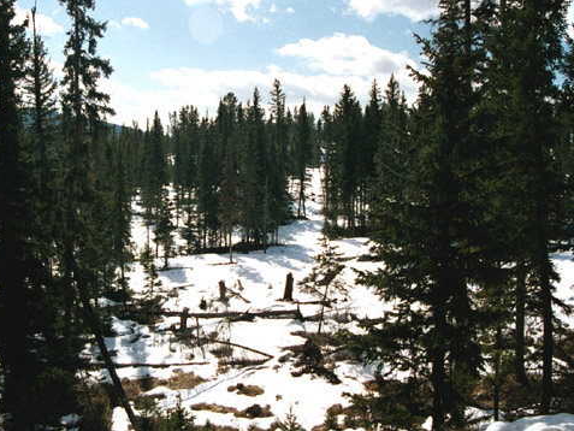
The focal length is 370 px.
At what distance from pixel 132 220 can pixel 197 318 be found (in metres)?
54.6

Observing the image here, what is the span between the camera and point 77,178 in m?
16.1

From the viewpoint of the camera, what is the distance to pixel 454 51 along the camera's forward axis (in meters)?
8.81

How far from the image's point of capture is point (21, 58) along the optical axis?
41.0ft

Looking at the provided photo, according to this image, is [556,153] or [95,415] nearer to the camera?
[556,153]

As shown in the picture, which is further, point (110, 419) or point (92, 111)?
point (92, 111)

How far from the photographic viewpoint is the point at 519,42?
10.4 metres

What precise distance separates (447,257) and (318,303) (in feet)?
66.3

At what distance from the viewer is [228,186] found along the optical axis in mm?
50631

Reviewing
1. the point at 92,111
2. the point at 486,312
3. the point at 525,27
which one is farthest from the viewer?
the point at 92,111

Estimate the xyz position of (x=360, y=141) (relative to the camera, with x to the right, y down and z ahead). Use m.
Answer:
(10.31, -10.48, 52.86)

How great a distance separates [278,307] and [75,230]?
1550cm

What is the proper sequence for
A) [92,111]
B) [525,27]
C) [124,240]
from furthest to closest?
[124,240]
[92,111]
[525,27]

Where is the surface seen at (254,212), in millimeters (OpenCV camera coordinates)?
(-4613, -439, 52163)

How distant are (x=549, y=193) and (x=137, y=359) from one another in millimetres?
20718

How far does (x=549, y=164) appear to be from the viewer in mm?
10401

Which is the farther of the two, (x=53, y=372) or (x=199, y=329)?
(x=199, y=329)

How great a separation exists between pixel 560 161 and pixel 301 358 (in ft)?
44.0

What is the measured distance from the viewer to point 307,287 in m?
23.5

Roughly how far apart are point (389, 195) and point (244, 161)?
149 feet

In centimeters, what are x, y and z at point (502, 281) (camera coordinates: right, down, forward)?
(469, 143, 833)

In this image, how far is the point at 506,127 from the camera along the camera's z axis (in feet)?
33.5

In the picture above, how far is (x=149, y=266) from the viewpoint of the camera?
32.1m
